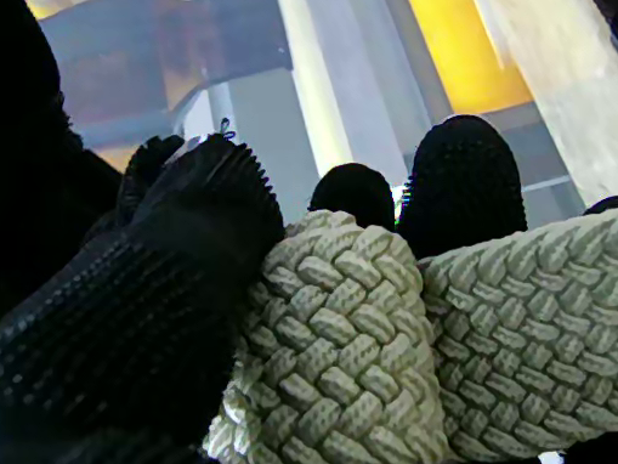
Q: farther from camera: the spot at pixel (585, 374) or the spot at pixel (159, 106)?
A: the spot at pixel (159, 106)
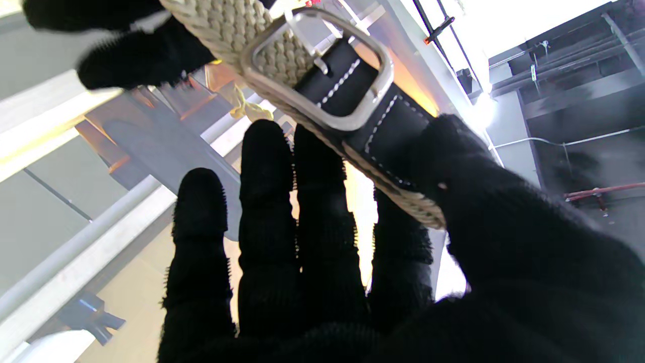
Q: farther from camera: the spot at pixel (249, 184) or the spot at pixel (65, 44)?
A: the spot at pixel (65, 44)
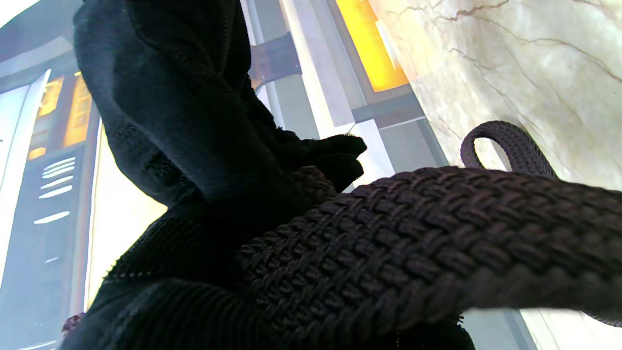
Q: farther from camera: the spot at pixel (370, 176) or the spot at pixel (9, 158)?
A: the spot at pixel (9, 158)
